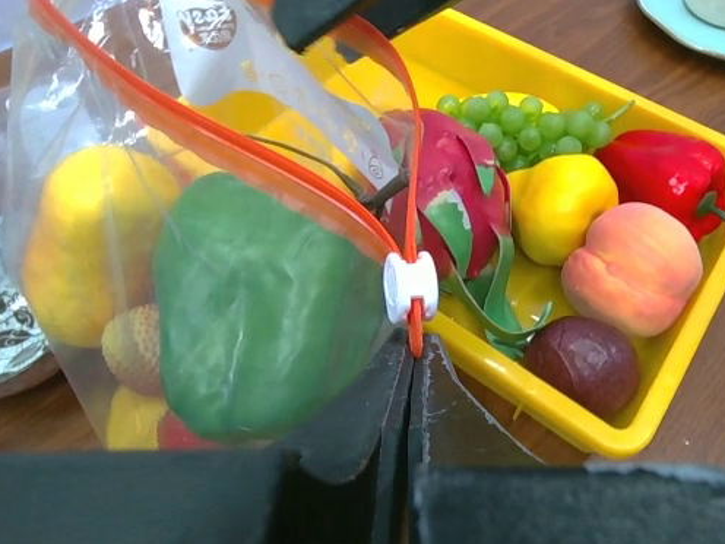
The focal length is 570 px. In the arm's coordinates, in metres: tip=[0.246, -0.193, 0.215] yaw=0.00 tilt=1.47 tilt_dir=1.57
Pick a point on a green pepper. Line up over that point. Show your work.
Green pepper: at (265, 310)
Spot straight below the gripper: (417, 344)
Error right in the image: about -0.046 m
Error up in the image: about 0.017 m
Image right, in the arm's axes = (cos(yaw), sin(yaw)) = (cos(0.00), sin(0.00)) = (1.000, 0.000)
Image up, in the arm's axes = (-sin(yaw), cos(yaw)) = (0.000, 1.000)
Move = error right * image right + error up * image up = -0.046 * (1.000, 0.000) + 0.017 * (0.000, 1.000) = (-0.046, 0.017) m
Goal = tip + move = (0.246, -0.193) + (-0.046, 0.017) = (0.200, -0.176) m
Distance to move = sqrt((-0.046)^2 + 0.017^2) = 0.049 m
Already lined up (within 0.02 m)? 0.049 >= 0.02, so no
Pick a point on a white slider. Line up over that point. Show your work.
White slider: at (410, 287)
Spot straight below the gripper: (417, 344)
Error right in the image: about -0.001 m
Error up in the image: about 0.003 m
Image right, in the arm's axes = (cos(yaw), sin(yaw)) = (cos(0.00), sin(0.00)) = (1.000, 0.000)
Image up, in the arm's axes = (-sin(yaw), cos(yaw)) = (0.000, 1.000)
Move = error right * image right + error up * image up = -0.001 * (1.000, 0.000) + 0.003 * (0.000, 1.000) = (-0.001, 0.003) m
Goal = tip + move = (0.246, -0.193) + (-0.001, 0.003) = (0.245, -0.190) m
Distance to move = sqrt((-0.001)^2 + 0.003^2) = 0.003 m
Already lined up (within 0.02 m)? 0.003 < 0.02, so yes
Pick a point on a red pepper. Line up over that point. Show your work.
Red pepper: at (674, 171)
Spot straight below the gripper: (417, 344)
Error right in the image: about 0.158 m
Error up in the image: about 0.190 m
Image right, in the arm's axes = (cos(yaw), sin(yaw)) = (cos(0.00), sin(0.00)) = (1.000, 0.000)
Image up, in the arm's axes = (-sin(yaw), cos(yaw)) = (0.000, 1.000)
Move = error right * image right + error up * image up = 0.158 * (1.000, 0.000) + 0.190 * (0.000, 1.000) = (0.158, 0.190) m
Goal = tip + move = (0.246, -0.193) + (0.158, 0.190) = (0.404, -0.003) m
Distance to move = sqrt(0.158^2 + 0.190^2) = 0.247 m
Already lined up (within 0.02 m)? 0.247 >= 0.02, so no
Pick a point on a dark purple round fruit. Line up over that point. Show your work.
Dark purple round fruit: at (586, 359)
Spot straight below the gripper: (417, 344)
Error right in the image: about 0.086 m
Error up in the image: about 0.065 m (measured in the arm's xy plane; from this camera angle, the point appears below the landing spot)
Image right, in the arm's axes = (cos(yaw), sin(yaw)) = (cos(0.00), sin(0.00)) = (1.000, 0.000)
Image up, in the arm's axes = (-sin(yaw), cos(yaw)) = (0.000, 1.000)
Move = error right * image right + error up * image up = 0.086 * (1.000, 0.000) + 0.065 * (0.000, 1.000) = (0.086, 0.065) m
Goal = tip + move = (0.246, -0.193) + (0.086, 0.065) = (0.332, -0.128) m
Distance to move = sqrt(0.086^2 + 0.065^2) = 0.108 m
Already lined up (within 0.02 m)? 0.108 >= 0.02, so no
